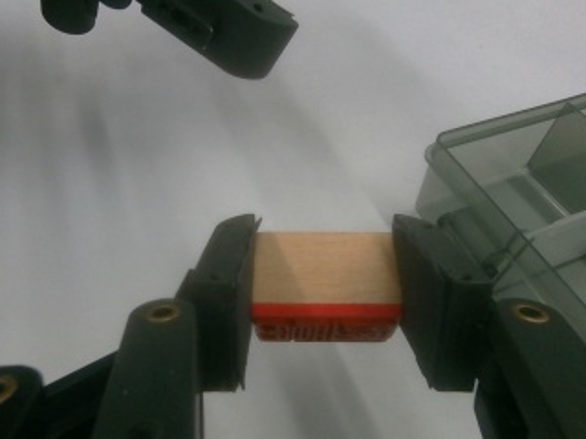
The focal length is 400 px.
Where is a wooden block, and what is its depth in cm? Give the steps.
Location: (325, 288)
Opposite edges: (326, 233), (326, 339)
Size in pixels = 339 − 233 = 106 px
Physical size ≈ 2.2 cm
Distance from the camera = focal length × physical size ÷ size in pixels = 400 × 2.2 ÷ 106 = 8.3 cm
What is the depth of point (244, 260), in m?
0.076
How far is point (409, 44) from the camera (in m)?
0.264
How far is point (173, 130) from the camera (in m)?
0.213
